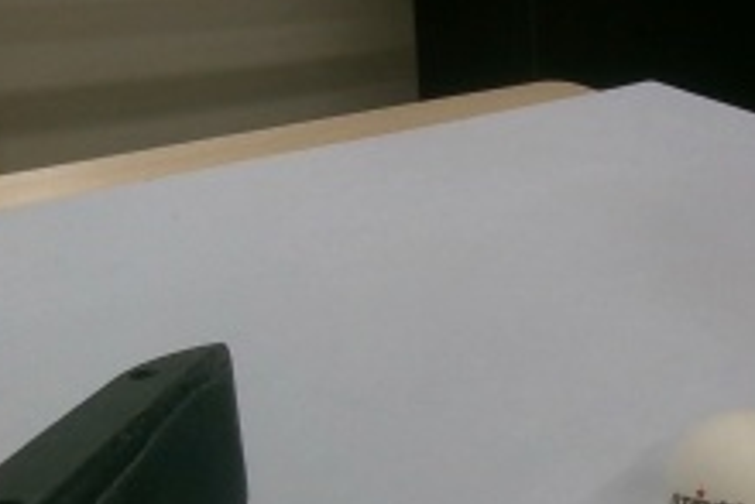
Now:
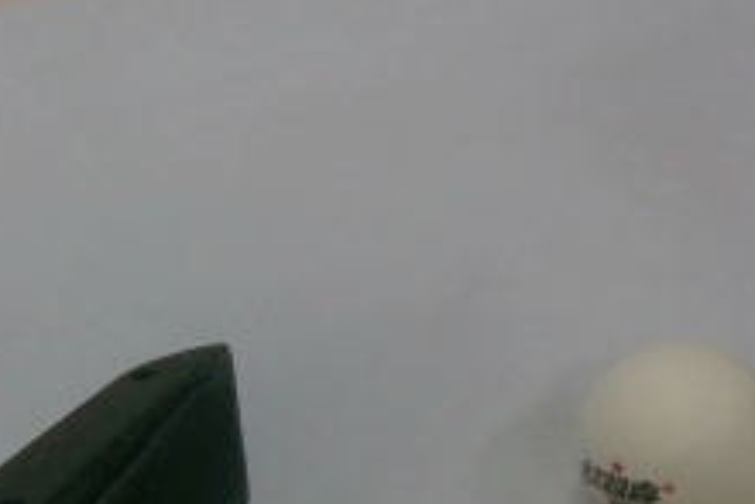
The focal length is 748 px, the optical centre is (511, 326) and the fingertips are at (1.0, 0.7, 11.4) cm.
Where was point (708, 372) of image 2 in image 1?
out of view
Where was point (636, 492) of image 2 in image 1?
out of view
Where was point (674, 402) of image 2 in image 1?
[742, 443]
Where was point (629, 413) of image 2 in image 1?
[707, 452]
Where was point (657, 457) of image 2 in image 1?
[731, 483]
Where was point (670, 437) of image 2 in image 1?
[741, 468]
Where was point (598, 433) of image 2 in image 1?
[683, 473]
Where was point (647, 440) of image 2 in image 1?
[723, 471]
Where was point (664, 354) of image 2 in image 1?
[730, 415]
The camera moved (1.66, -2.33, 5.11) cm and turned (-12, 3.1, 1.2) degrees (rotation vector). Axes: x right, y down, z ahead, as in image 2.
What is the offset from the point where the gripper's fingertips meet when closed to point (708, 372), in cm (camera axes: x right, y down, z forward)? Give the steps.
Match in image 1: out of view, so can't triangulate
Estimated depth ≈ 13.2 cm
Right of the camera = (x − centre x) × depth / focal length = (708 − 511) × 13.2 / 748 = 3.5 cm
Down from the camera = (y − centre y) × depth / focal length = (372 − 326) × 13.2 / 748 = 0.8 cm
Offset = (right, down, depth) − fingertips = (3.5, 0.8, 13.2) − (1.0, 0.7, 11.4) = (2.5, 0.1, 1.8) cm
If I closed now, would that point be between the fingertips? no
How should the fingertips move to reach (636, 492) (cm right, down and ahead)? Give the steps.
Match in image 1: out of view, so can't triangulate
Estimated depth ≈ 12.5 cm
Right of the camera = (x − centre x) × depth / focal length = (636 − 511) × 12.5 / 748 = 2.1 cm
Down from the camera = (y − centre y) × depth / focal length = (492 − 326) × 12.5 / 748 = 2.8 cm
Offset = (right, down, depth) − fingertips = (2.1, 2.8, 12.5) − (1.0, 0.7, 11.4) = (1.1, 2.1, 1.1) cm
If I closed now, would that point be between the fingertips? no
